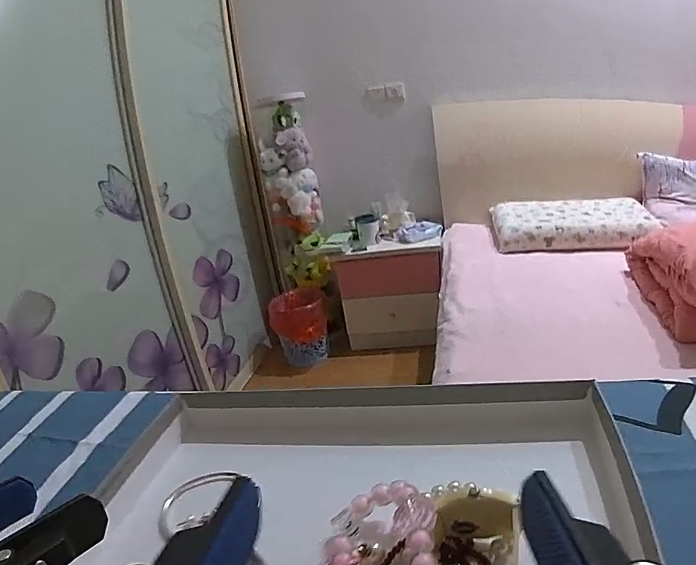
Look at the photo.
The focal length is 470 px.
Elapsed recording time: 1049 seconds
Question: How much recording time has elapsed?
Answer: The elapsed recording time is 1049 seconds.

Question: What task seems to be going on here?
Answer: A gripper seems to be handling or sorting bracelets and beads.

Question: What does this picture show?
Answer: A bedroom with a pink bed, a nightstand and flower-decorated sliding doors, seen behind a shallow white box of jewelry and the dark tips of a gripper.

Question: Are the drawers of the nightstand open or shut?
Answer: Shut

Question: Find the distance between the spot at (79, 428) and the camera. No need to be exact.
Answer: Around 0.4 m

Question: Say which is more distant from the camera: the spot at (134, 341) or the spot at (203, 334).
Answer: The spot at (203, 334)

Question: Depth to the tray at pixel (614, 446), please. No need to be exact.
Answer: Around 0.2 m

